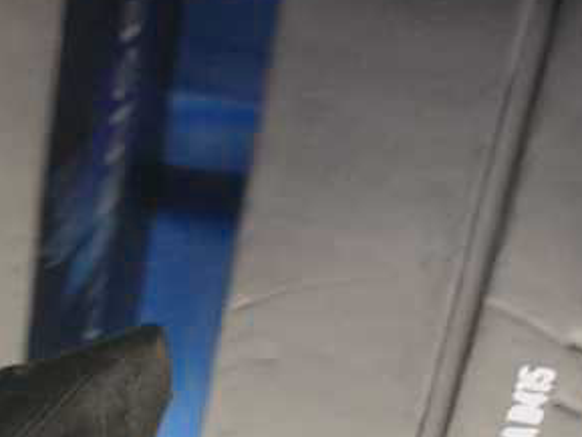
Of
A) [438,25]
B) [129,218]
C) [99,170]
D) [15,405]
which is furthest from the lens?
[129,218]

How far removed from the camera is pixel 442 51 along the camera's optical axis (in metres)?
0.16

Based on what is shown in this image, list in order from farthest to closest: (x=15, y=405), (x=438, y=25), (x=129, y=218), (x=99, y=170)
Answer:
(x=129, y=218)
(x=99, y=170)
(x=438, y=25)
(x=15, y=405)

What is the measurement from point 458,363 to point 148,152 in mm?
96

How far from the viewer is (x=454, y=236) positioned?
0.563ft

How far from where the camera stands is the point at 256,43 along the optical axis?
260 millimetres

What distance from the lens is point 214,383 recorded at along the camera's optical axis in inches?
7.25

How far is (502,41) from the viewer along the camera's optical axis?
0.16 m

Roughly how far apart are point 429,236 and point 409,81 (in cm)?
2.1

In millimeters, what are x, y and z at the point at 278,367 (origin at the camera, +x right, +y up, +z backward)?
(-2, -21, -181)

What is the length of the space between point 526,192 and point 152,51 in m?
0.09

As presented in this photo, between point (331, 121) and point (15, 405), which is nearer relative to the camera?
point (15, 405)

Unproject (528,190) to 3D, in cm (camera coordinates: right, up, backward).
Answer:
(3.1, 0.4, -16.8)

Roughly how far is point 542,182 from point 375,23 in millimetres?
30

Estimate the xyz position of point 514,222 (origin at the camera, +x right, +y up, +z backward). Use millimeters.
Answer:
(29, 0, -170)

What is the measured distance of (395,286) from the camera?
17.5 cm

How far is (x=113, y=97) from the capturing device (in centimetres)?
21.2

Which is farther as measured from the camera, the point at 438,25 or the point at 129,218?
the point at 129,218

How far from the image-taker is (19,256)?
182 mm

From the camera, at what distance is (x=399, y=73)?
0.543 feet

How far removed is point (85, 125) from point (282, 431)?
54 millimetres

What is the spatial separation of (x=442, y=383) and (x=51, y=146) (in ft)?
0.20

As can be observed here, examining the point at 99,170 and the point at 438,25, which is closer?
the point at 438,25
